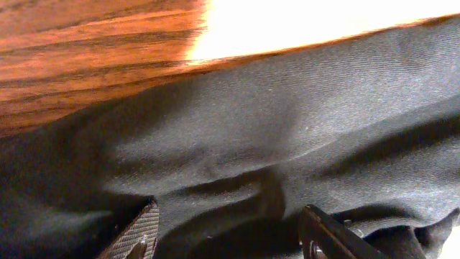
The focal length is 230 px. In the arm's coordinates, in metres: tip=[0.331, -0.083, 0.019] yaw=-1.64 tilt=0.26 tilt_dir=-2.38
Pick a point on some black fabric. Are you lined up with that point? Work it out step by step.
Black fabric: pixel (287, 122)
Spot straight below the gripper: (223, 188)
Gap right in the image ≈ 0.029 m
Gap up in the image ≈ 0.029 m
Image right, in the arm's axes = (cos(yaw), sin(yaw)) = (cos(-1.64), sin(-1.64)) = (-0.069, -0.998)
Image up, in the arm's axes = (-sin(yaw), cos(yaw)) = (0.998, -0.069)
Move = gap right · image right + gap up · image up = 0.029 · (-0.069, -0.998) + 0.029 · (0.998, -0.069) = (0.027, -0.031) m
Goal = tip + move = (0.331, -0.083) + (0.027, -0.031) = (0.358, -0.114) m
Length of the move = √(0.027² + (-0.031)²) = 0.041 m
Lined up (within 0.02 m)? 0.041 ≥ 0.02, so no
